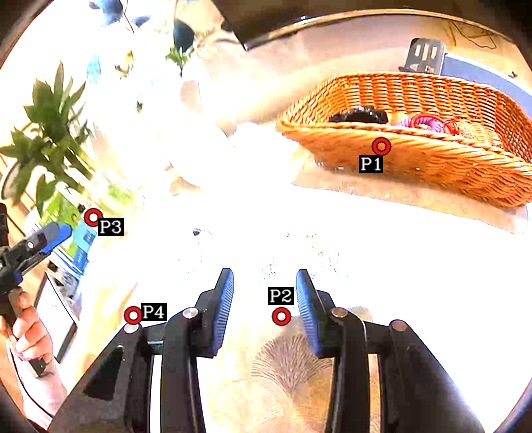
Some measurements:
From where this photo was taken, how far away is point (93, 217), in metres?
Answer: 0.46 meters.
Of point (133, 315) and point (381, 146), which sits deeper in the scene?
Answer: Point (133, 315).
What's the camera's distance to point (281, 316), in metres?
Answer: 0.14 meters.
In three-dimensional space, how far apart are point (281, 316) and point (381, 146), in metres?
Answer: 0.14 meters.
